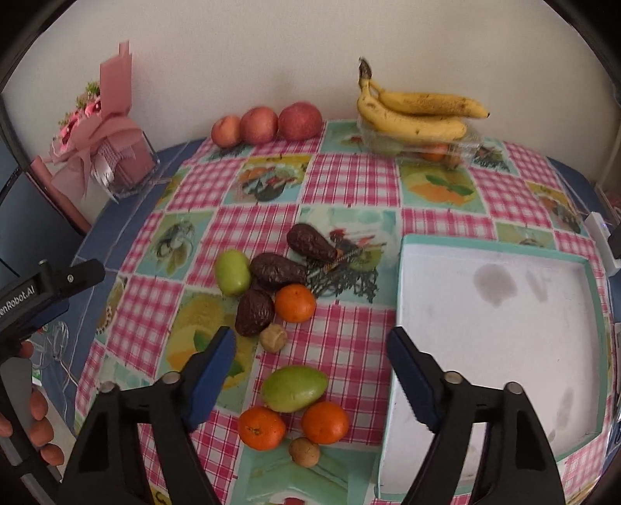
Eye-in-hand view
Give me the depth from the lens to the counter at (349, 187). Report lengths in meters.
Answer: 0.286 m
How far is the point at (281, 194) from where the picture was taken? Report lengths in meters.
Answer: 0.303 m
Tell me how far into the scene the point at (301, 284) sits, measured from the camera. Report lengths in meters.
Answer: 0.223 m
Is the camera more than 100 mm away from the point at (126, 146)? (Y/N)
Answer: Y
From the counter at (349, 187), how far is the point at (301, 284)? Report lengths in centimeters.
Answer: 14.5 cm
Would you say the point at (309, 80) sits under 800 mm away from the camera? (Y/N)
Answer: Y
